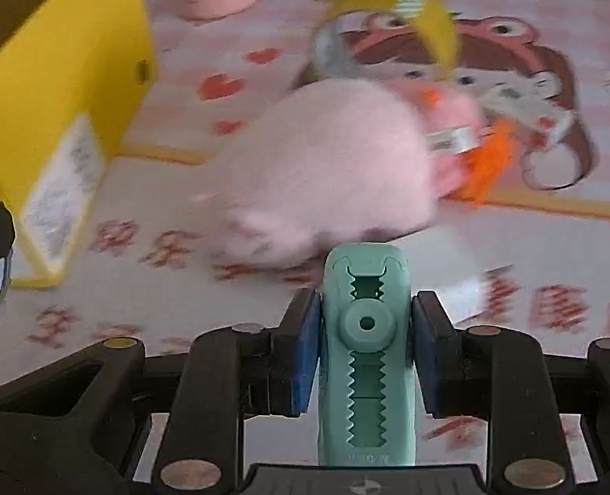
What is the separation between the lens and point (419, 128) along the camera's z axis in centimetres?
25.5

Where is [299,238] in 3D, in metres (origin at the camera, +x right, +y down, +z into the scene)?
(-0.003, -0.004, 0.261)

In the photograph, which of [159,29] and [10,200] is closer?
[10,200]

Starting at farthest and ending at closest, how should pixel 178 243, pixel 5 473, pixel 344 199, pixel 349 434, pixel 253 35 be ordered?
pixel 253 35
pixel 178 243
pixel 344 199
pixel 349 434
pixel 5 473

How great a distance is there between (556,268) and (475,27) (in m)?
0.25

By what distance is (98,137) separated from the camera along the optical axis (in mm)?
344

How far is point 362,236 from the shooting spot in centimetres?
27.0

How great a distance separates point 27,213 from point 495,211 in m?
0.24

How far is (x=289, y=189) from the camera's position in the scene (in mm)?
248

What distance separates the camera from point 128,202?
13.36 inches

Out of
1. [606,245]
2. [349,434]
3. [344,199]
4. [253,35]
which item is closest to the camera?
[349,434]

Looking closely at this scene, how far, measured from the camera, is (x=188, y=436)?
6.9 cm

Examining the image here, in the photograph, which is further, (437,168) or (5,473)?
(437,168)

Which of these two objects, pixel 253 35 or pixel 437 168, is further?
pixel 253 35

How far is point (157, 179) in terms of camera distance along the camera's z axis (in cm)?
35.1

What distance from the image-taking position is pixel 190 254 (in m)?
0.31

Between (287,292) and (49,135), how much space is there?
0.15 m

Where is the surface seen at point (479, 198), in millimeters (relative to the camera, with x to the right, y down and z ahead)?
(92, -25, 299)

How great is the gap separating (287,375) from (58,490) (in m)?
0.05

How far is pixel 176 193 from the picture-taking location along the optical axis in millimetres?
340

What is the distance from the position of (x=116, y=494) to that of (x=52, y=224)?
267mm

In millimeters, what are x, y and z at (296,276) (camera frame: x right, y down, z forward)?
(-4, 14, 290)

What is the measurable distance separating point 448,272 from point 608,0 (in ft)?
1.27
